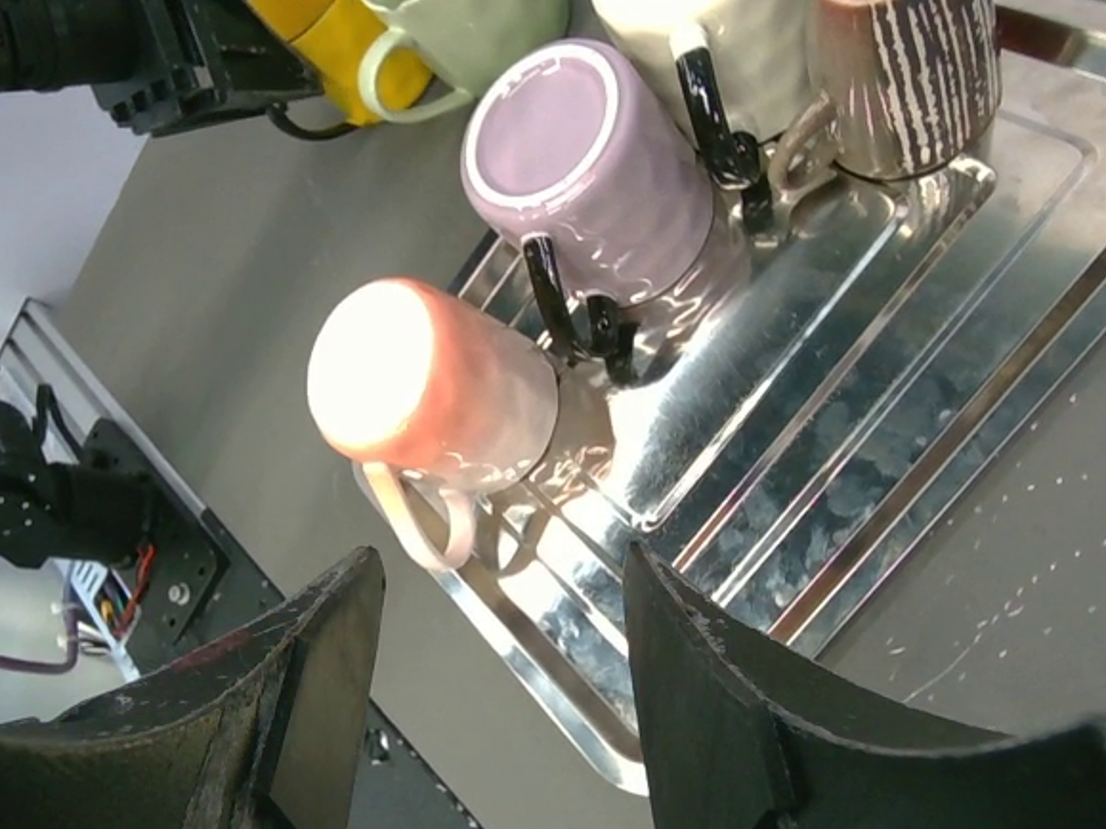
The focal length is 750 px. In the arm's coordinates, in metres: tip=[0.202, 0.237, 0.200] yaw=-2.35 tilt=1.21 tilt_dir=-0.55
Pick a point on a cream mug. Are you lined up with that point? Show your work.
Cream mug: pixel (430, 394)
Spot straight below the gripper: (743, 621)
Gap right in the image ≈ -0.096 m
Gap up in the image ≈ 0.087 m
Image right, in the arm's axes = (cos(yaw), sin(yaw)) = (cos(-2.35), sin(-2.35)) = (-0.703, -0.711)
Image up, in the arm's axes = (-sin(yaw), cos(yaw)) = (0.711, -0.703)
Move = gap right · image right + gap up · image up = -0.096 · (-0.703, -0.711) + 0.087 · (0.711, -0.703) = (0.129, 0.007) m
Goal = tip + move = (0.202, 0.237) + (0.129, 0.007) = (0.331, 0.244) m
Length of the move = √(0.129² + 0.007²) = 0.129 m
Lined up (within 0.02 m)? 0.129 ≥ 0.02, so no
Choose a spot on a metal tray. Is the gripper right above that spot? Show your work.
Metal tray: pixel (833, 375)
Spot straight below the gripper: (743, 621)
Gap right in the image ≈ 0.045 m
Gap up in the image ≈ 0.097 m
Image right, in the arm's axes = (cos(yaw), sin(yaw)) = (cos(-2.35), sin(-2.35)) = (-0.703, -0.711)
Image up, in the arm's axes = (-sin(yaw), cos(yaw)) = (0.711, -0.703)
Move = gap right · image right + gap up · image up = 0.045 · (-0.703, -0.711) + 0.097 · (0.711, -0.703) = (0.037, -0.100) m
Goal = tip + move = (0.202, 0.237) + (0.037, -0.100) = (0.239, 0.137) m
Length of the move = √(0.037² + (-0.100)²) = 0.107 m
Lined up (within 0.02 m)? 0.107 ≥ 0.02, so no
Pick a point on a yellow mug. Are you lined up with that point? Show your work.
Yellow mug: pixel (327, 31)
Spot straight below the gripper: (743, 621)
Gap right in the image ≈ -0.176 m
Gap up in the image ≈ 0.312 m
Image right, in the arm's axes = (cos(yaw), sin(yaw)) = (cos(-2.35), sin(-2.35)) = (-0.703, -0.711)
Image up, in the arm's axes = (-sin(yaw), cos(yaw)) = (0.711, -0.703)
Move = gap right · image right + gap up · image up = -0.176 · (-0.703, -0.711) + 0.312 · (0.711, -0.703) = (0.346, -0.094) m
Goal = tip + move = (0.202, 0.237) + (0.346, -0.094) = (0.548, 0.143) m
Length of the move = √(0.346² + (-0.094)²) = 0.359 m
Lined up (within 0.02 m)? 0.359 ≥ 0.02, so no
